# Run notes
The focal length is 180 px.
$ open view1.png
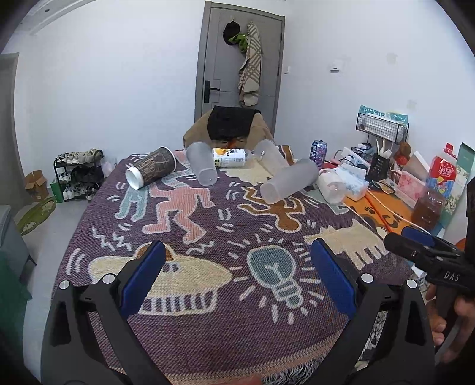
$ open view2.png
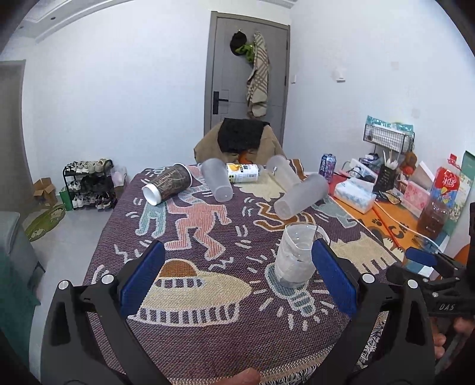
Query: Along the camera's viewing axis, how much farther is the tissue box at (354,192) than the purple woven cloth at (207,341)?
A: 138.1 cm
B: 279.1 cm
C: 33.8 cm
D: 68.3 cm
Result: C
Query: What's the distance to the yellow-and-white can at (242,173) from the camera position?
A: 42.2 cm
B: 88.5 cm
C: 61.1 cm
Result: C
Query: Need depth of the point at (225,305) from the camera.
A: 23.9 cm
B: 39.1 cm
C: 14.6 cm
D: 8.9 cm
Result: A
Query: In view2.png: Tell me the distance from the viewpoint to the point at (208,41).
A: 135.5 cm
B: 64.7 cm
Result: A
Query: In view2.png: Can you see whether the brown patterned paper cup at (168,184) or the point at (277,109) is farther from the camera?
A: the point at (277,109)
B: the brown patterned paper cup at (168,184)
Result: A
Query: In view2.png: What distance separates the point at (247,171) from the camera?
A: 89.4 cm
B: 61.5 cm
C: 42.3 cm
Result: B
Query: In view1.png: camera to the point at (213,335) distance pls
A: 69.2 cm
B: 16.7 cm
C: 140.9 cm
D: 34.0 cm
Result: B
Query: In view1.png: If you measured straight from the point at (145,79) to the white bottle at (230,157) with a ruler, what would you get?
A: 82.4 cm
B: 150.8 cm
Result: B
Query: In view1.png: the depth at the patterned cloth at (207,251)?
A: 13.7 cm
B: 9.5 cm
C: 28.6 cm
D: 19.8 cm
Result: C
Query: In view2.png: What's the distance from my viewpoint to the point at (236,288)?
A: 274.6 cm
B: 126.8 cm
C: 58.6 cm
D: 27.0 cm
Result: D
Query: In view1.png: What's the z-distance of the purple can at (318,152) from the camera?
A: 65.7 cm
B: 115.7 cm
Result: A
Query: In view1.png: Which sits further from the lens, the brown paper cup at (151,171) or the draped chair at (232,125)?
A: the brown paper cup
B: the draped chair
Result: B
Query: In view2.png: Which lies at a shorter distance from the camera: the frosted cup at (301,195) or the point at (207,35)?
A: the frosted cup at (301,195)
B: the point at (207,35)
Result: A
